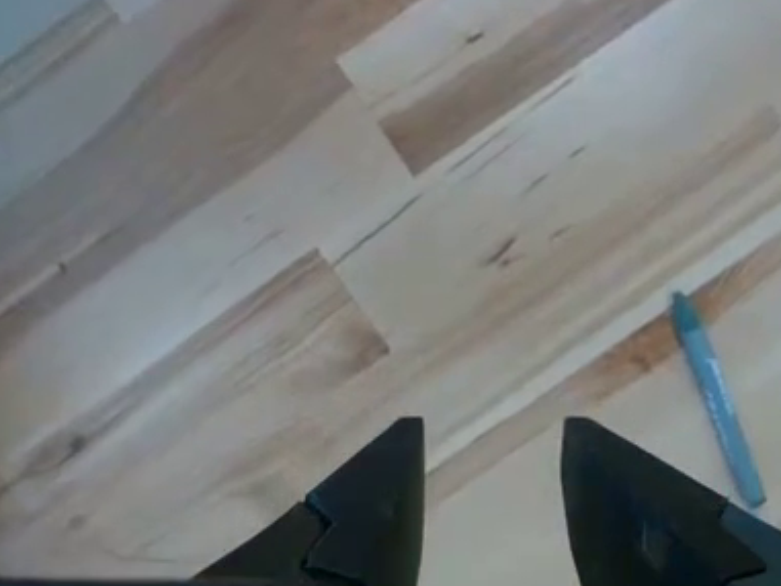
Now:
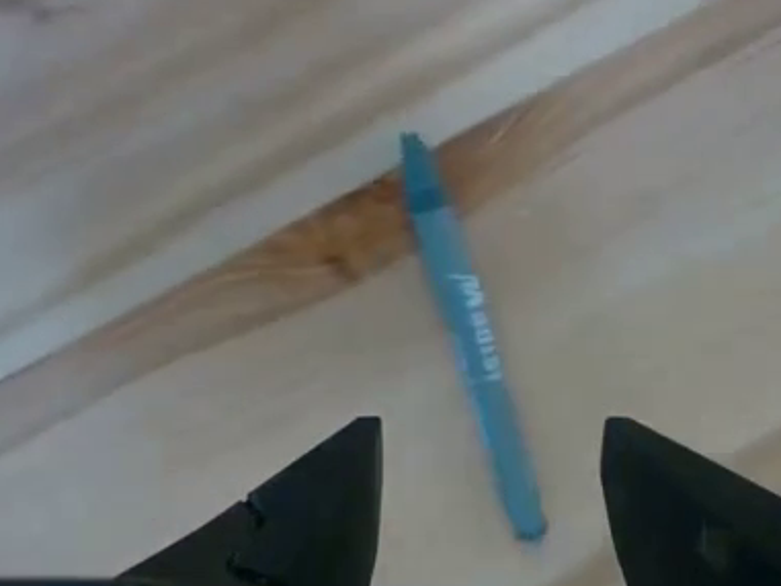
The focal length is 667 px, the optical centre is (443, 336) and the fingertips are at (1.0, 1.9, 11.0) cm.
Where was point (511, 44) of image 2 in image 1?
[724, 239]
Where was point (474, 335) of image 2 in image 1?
[719, 390]
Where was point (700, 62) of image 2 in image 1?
out of view
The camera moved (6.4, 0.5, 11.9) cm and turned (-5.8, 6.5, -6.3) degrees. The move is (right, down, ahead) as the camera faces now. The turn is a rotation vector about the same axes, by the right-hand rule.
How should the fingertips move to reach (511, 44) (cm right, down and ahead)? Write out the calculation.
Same point in image 1: (724, 239)
Lens distortion: small
Corrected for the turn = (724, 239) rotated by (5.8, -6.5, 6.3) degrees = (655, 201)
Shift in y = 201 - 44 = 157 px
Pixels from centre = 201 - 336 = -135 px
Depth = (focal length · move down - pixels from centre · move ahead) / shift = (667 · 0.5 - (-135) · 11.9) / 157 = (333.5 - (-1606.5)) / 157 = 1940 / 157 = 12.4 cm
Right of the camera = (x - centre x) · depth / focal length = (511 - 443) · 12.4 / 667 = 1.3 cm
Down from the camera = (y - centre y) · depth / focal length = (44 - 336) · 12.4 / 667 = -5.4 cm
Offset = (right, down, depth) - fingertips = (1.3, -5.4, 12.4) - (1.0, 1.9, 11.0) = (0.3, -7.3, 1.4) cm
Would the fingertips close on that exact spot? no
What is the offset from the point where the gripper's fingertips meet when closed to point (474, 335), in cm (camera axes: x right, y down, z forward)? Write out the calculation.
Same point in image 1: (719, 390)
Lens distortion: small
Corrected for the turn = (719, 390) rotated by (5.8, -6.5, 6.3) degrees = (629, 346)
Shift in x = 629 - 474 = 155 px
Pixels from centre = 629 - 443 = 186 px
Depth = (focal length · move right - pixels from centre · move ahead) / shift = (667 · 6.4 - 186 · 11.9) / 155 = (4268.8 - 2213.4) / 155 = 2055.4 / 155 = 13.3 cm
Right of the camera = (x - centre x) · depth / focal length = (474 - 443) · 13.3 / 667 = 0.6 cm
Down from the camera = (y - centre y) · depth / focal length = (335 - 336) · 13.3 / 667 = 0.0 cm
Offset = (right, down, depth) - fingertips = (0.6, 0.0, 13.3) - (1.0, 1.9, 11.0) = (-0.4, -1.9, 2.3) cm
Would the fingertips close on that exact spot? no
